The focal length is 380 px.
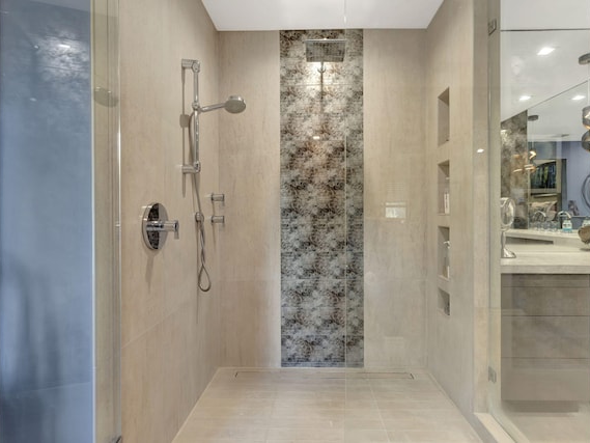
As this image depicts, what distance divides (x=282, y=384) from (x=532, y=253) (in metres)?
1.72

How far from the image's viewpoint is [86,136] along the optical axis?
2.80ft

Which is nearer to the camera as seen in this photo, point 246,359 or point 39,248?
point 39,248

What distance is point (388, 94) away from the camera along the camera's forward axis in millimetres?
1758

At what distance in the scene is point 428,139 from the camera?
1756 mm

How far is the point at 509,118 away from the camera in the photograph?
1721mm

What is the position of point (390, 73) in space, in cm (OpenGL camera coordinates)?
(45, 69, -175)

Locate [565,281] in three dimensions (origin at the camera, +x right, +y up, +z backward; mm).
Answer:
(1091, -242, -1494)

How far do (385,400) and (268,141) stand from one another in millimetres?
1858

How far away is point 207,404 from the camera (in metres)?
2.27

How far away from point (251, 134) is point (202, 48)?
2.11ft

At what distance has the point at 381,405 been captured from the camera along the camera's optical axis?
5.95 ft

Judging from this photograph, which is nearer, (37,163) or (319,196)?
(37,163)

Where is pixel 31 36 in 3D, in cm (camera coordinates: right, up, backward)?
(-56, 39, -81)

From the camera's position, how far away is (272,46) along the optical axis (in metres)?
2.78

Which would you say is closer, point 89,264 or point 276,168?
point 89,264

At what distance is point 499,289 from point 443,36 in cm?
126

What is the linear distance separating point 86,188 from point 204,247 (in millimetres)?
1567

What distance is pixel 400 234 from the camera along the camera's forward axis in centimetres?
177

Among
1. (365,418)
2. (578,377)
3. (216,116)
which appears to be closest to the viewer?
(578,377)

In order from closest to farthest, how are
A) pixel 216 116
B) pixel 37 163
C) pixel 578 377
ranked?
1. pixel 37 163
2. pixel 578 377
3. pixel 216 116

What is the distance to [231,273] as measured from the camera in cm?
281

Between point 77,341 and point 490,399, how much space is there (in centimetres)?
181
